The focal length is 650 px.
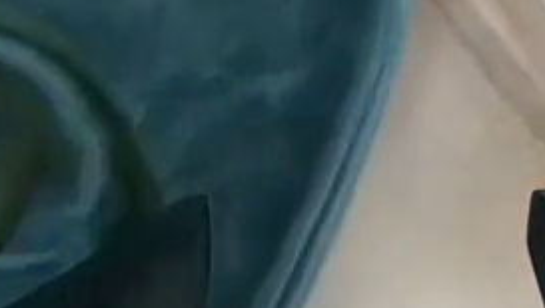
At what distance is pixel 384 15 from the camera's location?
0.144 meters

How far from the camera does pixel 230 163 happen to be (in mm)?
159

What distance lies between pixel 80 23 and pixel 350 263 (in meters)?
0.088

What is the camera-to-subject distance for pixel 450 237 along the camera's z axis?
150 mm

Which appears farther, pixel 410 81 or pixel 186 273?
pixel 410 81

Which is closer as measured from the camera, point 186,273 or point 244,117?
point 186,273

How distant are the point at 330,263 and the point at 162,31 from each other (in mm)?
70

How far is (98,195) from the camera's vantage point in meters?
0.163

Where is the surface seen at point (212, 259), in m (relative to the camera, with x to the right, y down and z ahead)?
(-0.014, 0.025, 0.159)

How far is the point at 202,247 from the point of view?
99mm

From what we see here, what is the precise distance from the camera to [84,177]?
0.163 m

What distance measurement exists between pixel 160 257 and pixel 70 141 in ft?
0.301

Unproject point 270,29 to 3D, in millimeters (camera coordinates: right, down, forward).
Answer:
(0, -30, 155)

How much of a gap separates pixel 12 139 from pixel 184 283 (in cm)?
9.4

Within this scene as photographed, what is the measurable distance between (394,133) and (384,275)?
0.111 ft

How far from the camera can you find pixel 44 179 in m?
0.165

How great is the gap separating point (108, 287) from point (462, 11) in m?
0.105

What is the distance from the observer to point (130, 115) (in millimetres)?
163

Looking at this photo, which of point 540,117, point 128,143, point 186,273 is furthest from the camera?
point 128,143

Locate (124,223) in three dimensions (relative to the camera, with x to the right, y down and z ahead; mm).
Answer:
(-36, 17, 164)

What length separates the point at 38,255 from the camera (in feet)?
0.546

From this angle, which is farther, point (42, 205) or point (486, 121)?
point (42, 205)

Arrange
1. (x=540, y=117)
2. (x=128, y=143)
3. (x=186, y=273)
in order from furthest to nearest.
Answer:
(x=128, y=143), (x=540, y=117), (x=186, y=273)
